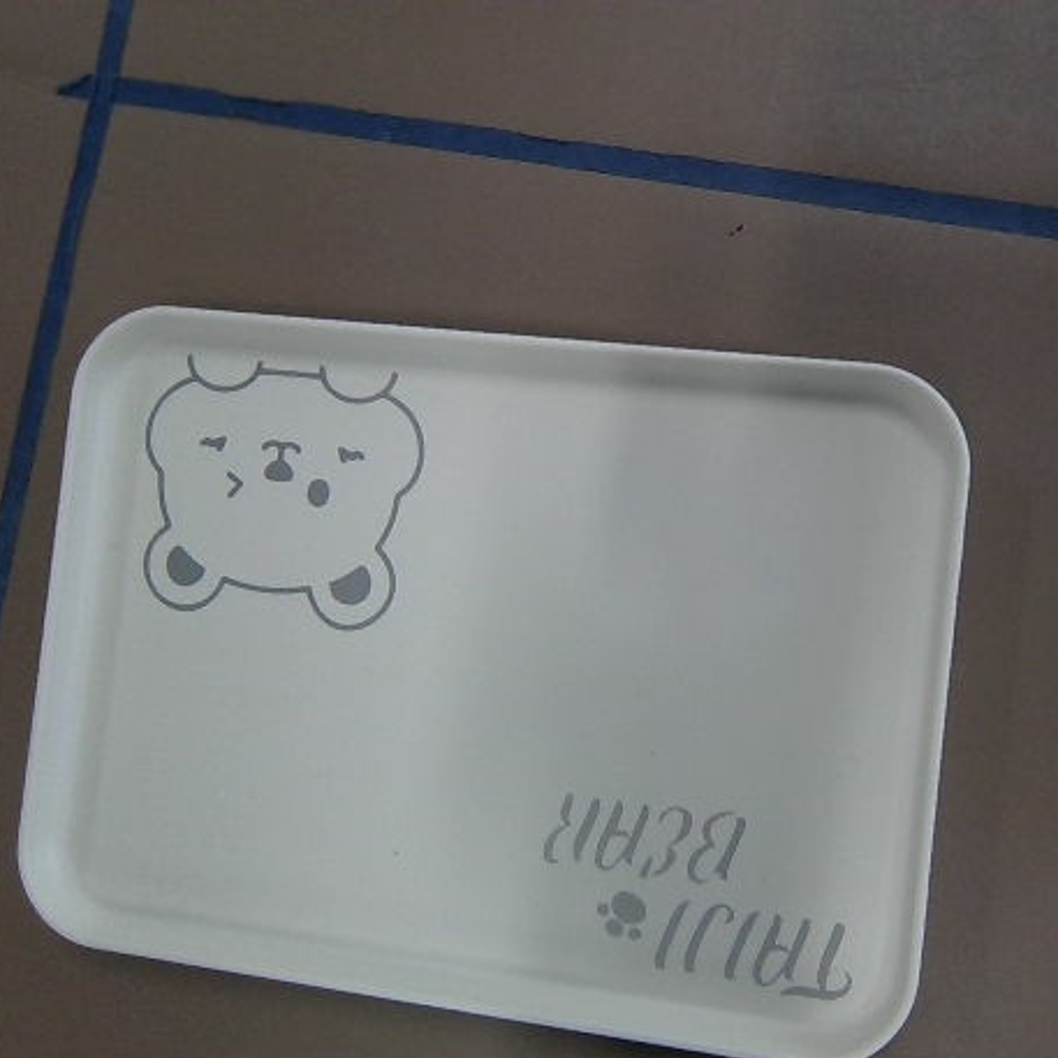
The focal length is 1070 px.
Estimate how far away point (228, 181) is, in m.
0.39
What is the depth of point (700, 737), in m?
0.35
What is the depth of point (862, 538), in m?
0.35
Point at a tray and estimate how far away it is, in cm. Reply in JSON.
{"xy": [494, 672], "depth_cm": 36.4}
